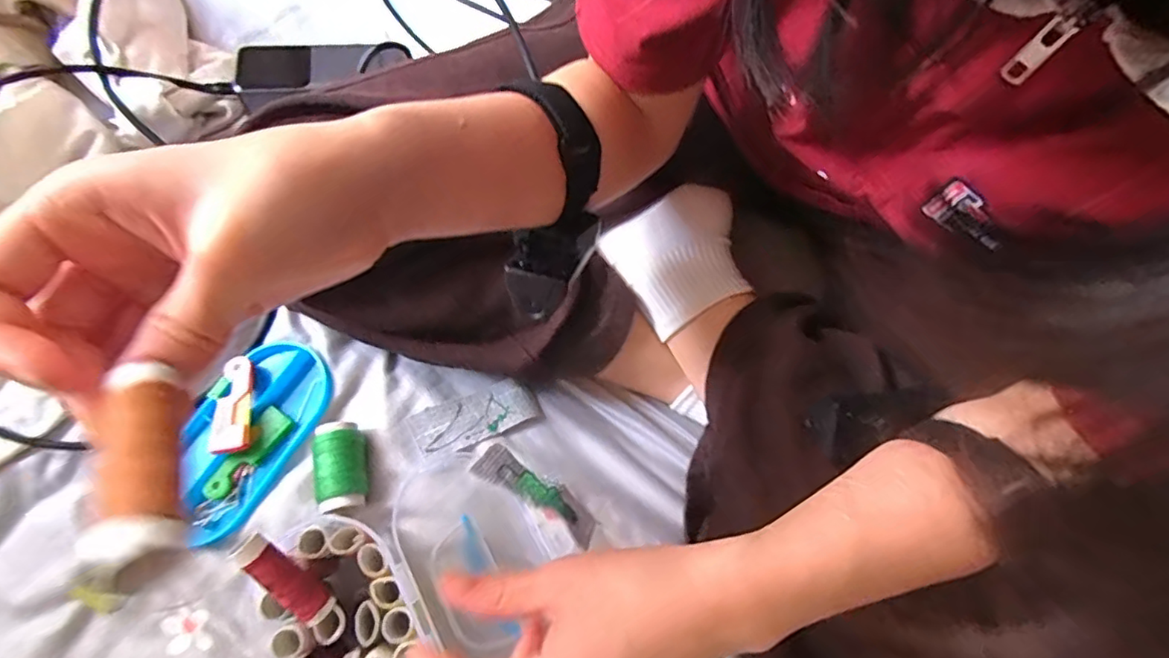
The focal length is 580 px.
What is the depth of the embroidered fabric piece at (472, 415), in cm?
39.4
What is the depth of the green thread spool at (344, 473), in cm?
36.8
